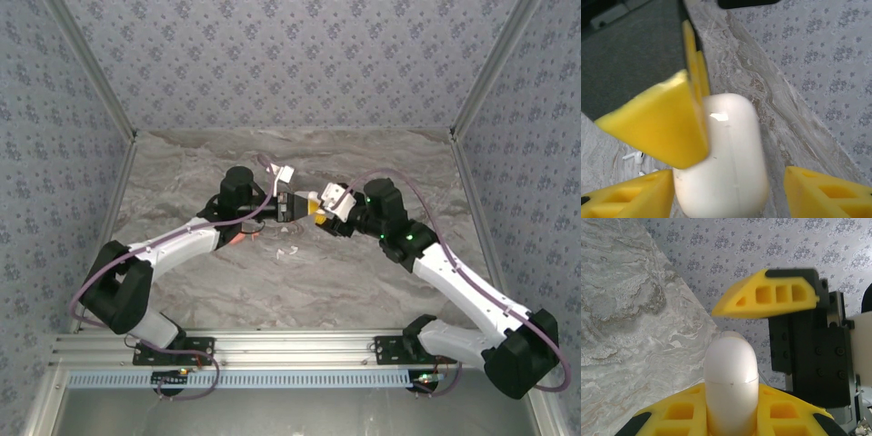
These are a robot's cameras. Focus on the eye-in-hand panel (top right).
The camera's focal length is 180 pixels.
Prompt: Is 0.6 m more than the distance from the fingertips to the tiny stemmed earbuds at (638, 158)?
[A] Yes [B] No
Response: [A]

